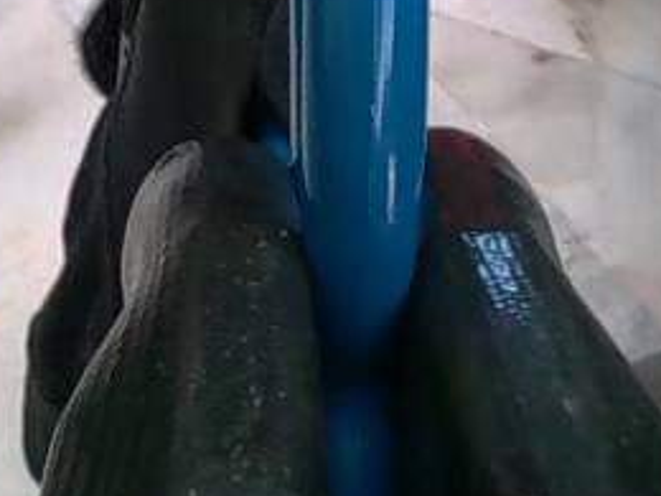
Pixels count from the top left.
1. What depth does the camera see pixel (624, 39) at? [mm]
In this image, the depth of pixel (624, 39) is roughly 1230 mm.
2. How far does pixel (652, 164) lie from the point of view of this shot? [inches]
Pixel (652, 164) appears at a camera distance of 44.7 in.
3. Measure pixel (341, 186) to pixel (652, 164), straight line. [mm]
Taking depth into account, pixel (341, 186) and pixel (652, 164) are 1122 mm apart.
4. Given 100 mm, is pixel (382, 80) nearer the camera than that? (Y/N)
Y
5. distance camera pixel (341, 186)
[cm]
The depth of pixel (341, 186) is 7.2 cm.
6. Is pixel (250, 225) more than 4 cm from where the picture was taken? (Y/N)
Y
